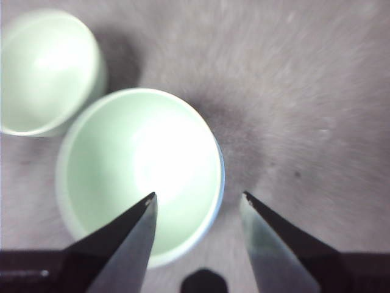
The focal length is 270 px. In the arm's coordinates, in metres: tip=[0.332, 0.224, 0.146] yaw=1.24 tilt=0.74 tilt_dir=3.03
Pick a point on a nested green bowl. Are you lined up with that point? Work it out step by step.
Nested green bowl: pixel (137, 165)
Going straight down, the gripper lands at: (225, 220)
Gap right in the image ~ -0.084 m
Gap up in the image ~ 0.051 m
Image right, in the arm's axes = (cos(yaw), sin(yaw)) = (cos(1.24), sin(1.24)) = (0.325, 0.946)
Image up, in the arm's axes = (-sin(yaw), cos(yaw)) = (-0.946, 0.325)
Move = gap right * image right + gap up * image up = -0.084 * (0.325, 0.946) + 0.051 * (-0.946, 0.325) = (-0.076, -0.063) m
Target = tip + move = (0.332, 0.224) + (-0.076, -0.063) = (0.256, 0.161) m
Distance to move = sqrt((-0.076)**2 + (-0.063)**2) = 0.099 m
Lined up (within 0.02 m)? 0.099 >= 0.02, so no
